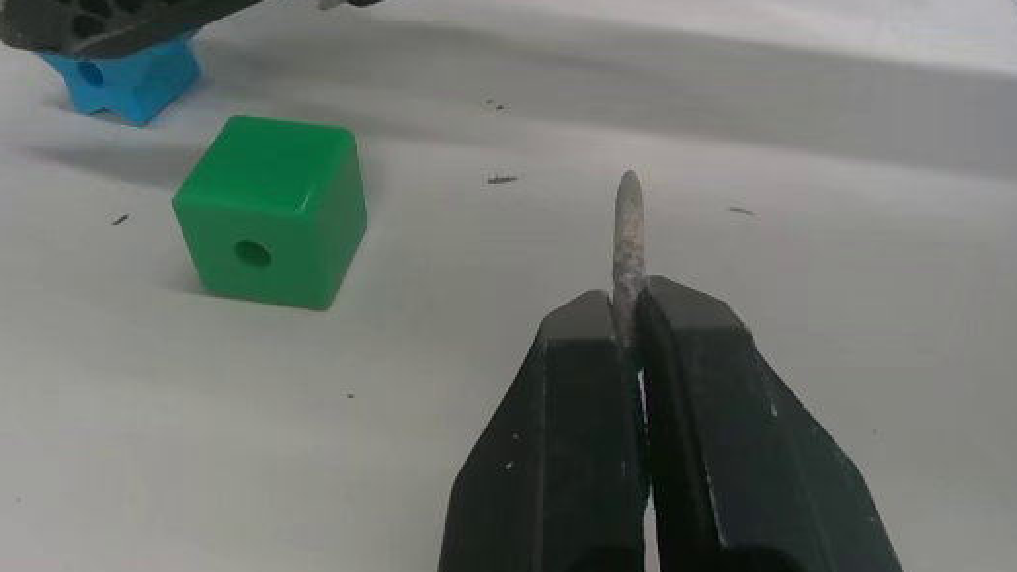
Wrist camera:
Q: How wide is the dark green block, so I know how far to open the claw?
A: Best guess: 0.042 metres.
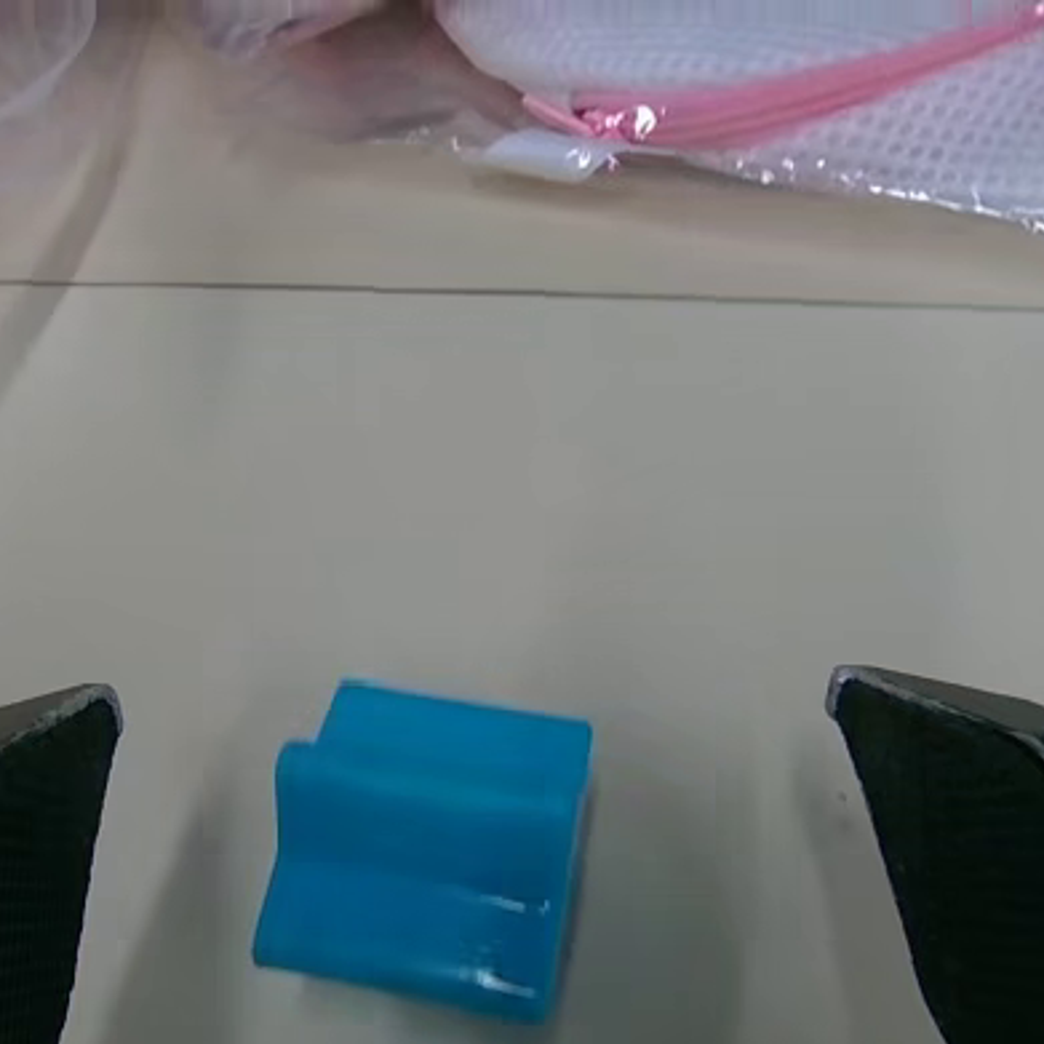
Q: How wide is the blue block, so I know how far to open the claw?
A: Best guess: 0.031 metres.
